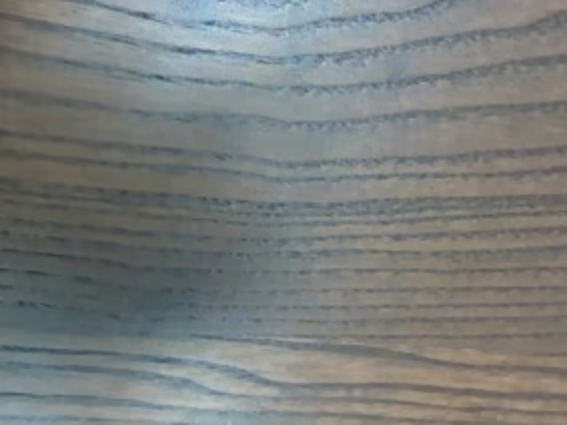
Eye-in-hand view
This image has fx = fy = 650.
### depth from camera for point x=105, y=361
6.6 inches

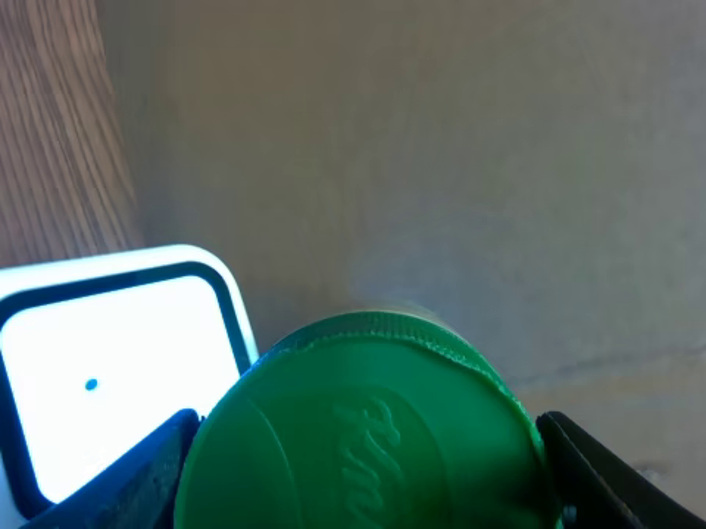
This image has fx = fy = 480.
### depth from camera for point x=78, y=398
6.1 inches

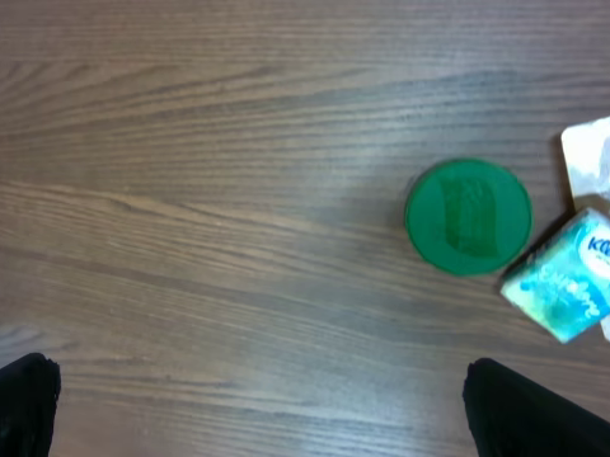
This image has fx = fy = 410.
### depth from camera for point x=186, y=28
13.4 inches

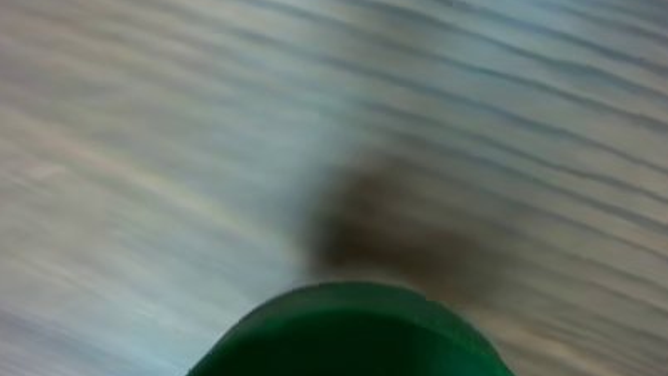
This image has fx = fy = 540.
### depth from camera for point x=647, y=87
6.3 inches

